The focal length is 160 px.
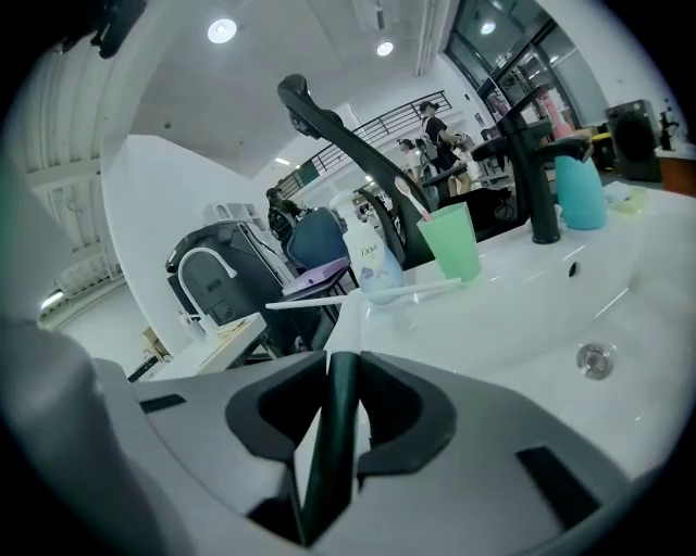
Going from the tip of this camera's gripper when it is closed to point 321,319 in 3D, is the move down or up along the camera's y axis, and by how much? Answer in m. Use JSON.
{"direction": "down", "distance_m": 0.341}

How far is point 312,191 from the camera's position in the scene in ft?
16.764

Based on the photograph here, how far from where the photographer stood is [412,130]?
3.613 m

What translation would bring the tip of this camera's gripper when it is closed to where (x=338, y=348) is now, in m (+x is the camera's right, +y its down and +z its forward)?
(0.002, -0.002, 0.001)

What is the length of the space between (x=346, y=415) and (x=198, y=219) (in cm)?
273.6

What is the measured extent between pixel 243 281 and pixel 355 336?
964mm

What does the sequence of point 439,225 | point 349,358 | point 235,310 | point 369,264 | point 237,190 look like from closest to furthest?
point 349,358, point 439,225, point 369,264, point 235,310, point 237,190

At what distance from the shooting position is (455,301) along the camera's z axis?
168 millimetres

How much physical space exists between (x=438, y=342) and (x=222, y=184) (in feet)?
11.706

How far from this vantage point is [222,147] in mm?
3213

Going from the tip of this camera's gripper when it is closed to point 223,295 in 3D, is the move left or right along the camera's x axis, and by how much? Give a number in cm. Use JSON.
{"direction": "left", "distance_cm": 69.3}

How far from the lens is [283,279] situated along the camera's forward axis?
3.814 feet

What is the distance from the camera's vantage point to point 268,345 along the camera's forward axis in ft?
1.653

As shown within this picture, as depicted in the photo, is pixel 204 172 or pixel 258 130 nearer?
pixel 204 172

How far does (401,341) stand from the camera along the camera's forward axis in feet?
0.529

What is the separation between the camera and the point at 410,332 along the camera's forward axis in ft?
0.544

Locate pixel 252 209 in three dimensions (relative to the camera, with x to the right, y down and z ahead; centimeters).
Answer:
(-169.8, -119.6, 266.9)

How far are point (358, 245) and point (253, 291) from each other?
2.966 feet

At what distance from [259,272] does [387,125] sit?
5502mm

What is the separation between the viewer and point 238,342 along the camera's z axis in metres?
0.414

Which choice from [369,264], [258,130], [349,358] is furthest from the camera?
[258,130]

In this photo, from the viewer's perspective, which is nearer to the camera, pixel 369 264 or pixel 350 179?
pixel 369 264

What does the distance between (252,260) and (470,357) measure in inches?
44.92

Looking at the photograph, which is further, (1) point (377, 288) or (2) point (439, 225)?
(1) point (377, 288)

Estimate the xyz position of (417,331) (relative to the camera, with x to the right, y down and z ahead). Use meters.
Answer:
(0.077, 0.062, 0.162)

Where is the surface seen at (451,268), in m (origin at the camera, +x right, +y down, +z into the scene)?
(0.138, -0.007, 0.190)

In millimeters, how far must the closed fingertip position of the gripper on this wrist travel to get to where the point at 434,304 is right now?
138
